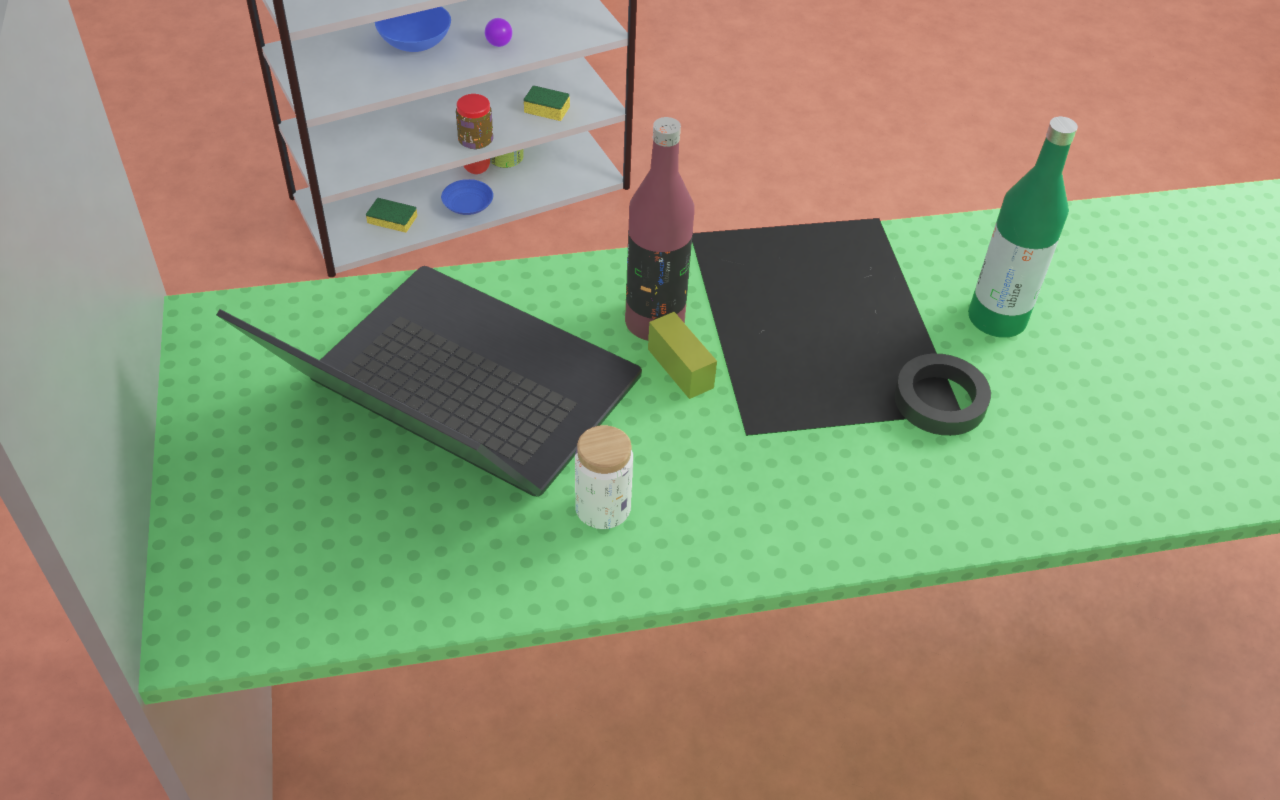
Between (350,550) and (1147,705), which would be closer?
(350,550)

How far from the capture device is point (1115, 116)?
10.571 ft

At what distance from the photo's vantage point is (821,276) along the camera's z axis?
1698mm

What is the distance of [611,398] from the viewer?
1.53m

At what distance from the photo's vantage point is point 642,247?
59.12 inches

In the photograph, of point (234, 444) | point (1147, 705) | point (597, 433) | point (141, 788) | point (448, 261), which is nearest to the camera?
point (597, 433)

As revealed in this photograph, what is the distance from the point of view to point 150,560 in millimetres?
1372

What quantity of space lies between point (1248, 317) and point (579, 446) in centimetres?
92.7

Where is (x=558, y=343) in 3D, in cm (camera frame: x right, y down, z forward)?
(-10.0, -6.9, 158.7)

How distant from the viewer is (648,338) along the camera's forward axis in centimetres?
160.8

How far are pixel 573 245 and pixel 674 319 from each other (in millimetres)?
1304

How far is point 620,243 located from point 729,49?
809mm

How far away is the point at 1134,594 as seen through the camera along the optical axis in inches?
89.99

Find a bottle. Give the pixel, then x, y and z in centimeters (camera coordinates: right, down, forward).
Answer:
[1024, 239], at (45.1, -18.8, 151.7)

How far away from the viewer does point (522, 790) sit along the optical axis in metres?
2.01

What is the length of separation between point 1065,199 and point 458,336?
0.74 metres

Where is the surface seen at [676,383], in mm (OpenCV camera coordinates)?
(44, -20, 1565)

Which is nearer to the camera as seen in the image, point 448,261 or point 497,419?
point 497,419
